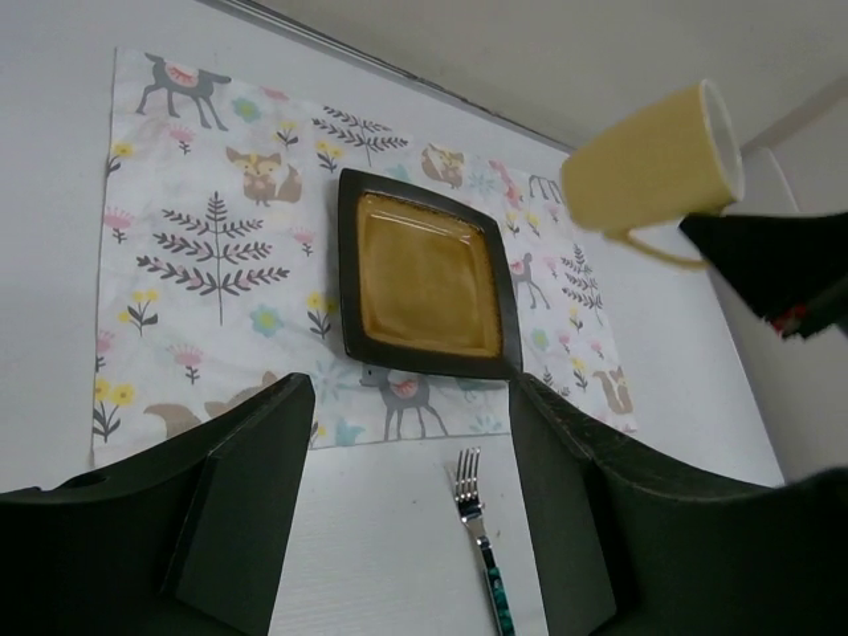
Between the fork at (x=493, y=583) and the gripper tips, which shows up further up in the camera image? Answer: The gripper tips.
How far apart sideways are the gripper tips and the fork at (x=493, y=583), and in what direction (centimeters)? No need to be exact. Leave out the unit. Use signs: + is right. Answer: 6
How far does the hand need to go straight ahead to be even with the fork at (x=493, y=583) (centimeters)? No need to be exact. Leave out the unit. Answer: 2
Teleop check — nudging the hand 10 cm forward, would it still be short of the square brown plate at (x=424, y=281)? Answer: Yes.
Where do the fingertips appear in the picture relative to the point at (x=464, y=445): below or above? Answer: Above.
